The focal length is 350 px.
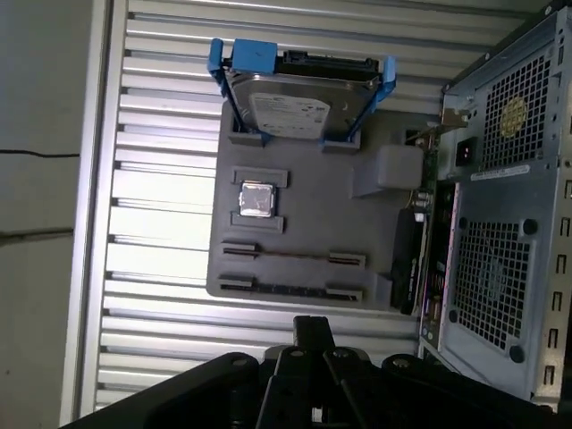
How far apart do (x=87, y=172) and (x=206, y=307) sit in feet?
0.621

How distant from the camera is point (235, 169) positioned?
1.170 feet

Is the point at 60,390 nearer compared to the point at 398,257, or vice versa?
the point at 398,257

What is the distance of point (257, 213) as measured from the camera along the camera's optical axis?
354 mm

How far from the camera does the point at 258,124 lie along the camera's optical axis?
0.320 m

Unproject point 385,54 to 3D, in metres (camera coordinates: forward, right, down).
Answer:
(0.374, 0.105, -0.175)

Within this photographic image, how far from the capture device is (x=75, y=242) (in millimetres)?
368

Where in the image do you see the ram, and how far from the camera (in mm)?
[291, 290], 365 mm

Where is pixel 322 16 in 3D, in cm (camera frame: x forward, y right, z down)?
(37.3, 3.8, -21.5)

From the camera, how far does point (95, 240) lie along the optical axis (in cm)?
37.1

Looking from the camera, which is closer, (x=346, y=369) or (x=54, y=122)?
(x=346, y=369)

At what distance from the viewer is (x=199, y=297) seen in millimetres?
375

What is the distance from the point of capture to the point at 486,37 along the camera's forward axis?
37.5 centimetres

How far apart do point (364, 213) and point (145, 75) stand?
273mm

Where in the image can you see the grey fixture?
(304,202)

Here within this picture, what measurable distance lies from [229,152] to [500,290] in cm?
26.9

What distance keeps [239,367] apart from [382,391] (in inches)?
1.59

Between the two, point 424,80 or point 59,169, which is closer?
point 424,80

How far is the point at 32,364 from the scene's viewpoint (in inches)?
47.10
